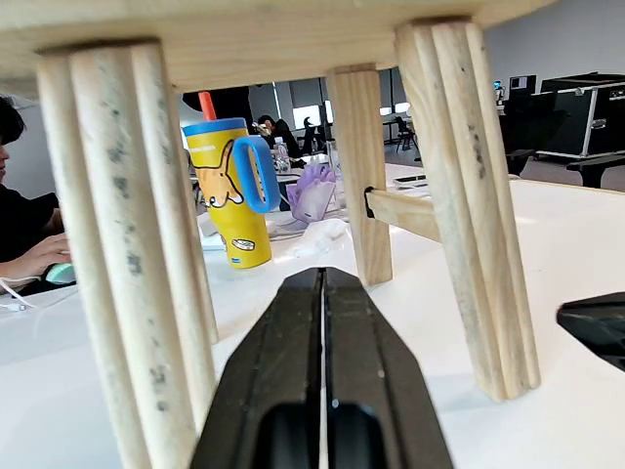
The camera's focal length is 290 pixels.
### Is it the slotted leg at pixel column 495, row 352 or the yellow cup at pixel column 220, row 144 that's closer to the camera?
The slotted leg is the nearer one.

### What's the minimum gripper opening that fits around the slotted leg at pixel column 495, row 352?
It measures about 0.037 m.

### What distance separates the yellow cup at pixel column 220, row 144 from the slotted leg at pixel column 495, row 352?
About 0.375 m, straight-line.

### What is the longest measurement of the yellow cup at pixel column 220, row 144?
It comes to about 0.209 m.

